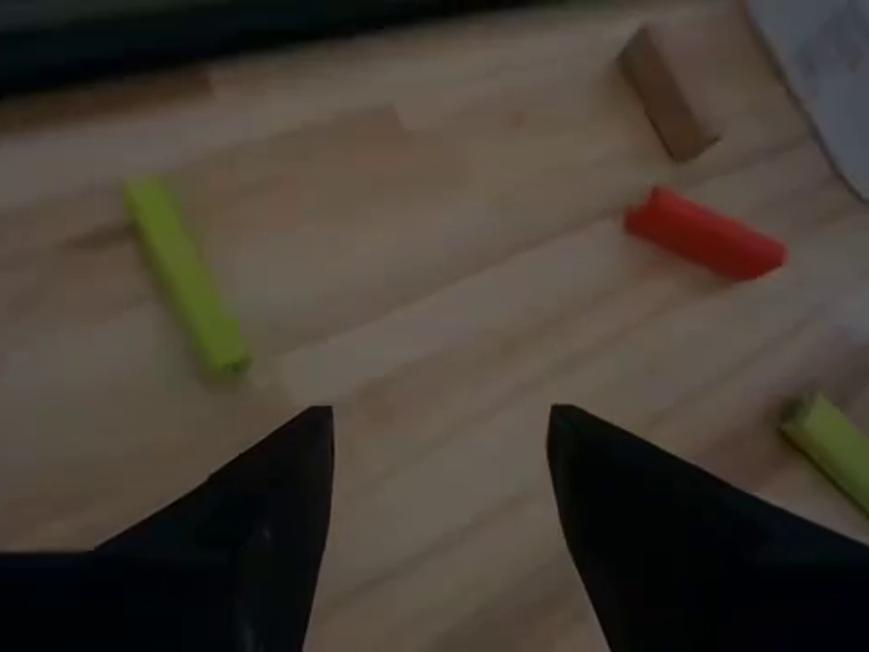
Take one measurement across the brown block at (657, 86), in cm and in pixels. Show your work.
True size: about 7.6 cm
Edges: (630, 40), (698, 154)
Apparent size = sqrt((698 - 630)^2 + (154 - 40)^2) = 133 px
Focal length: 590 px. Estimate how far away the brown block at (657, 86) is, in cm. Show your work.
Distance from the camera = focal length * true size / apparent size = 590 * 7.6 / 133 = 33.7 cm
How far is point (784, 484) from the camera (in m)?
0.27
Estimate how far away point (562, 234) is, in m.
0.28
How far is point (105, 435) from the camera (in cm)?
19.2
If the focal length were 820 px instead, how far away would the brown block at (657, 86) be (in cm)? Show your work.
Distance from the camera = focal length * true size / apparent size = 820 * 7.6 / 133 = 46.9 cm
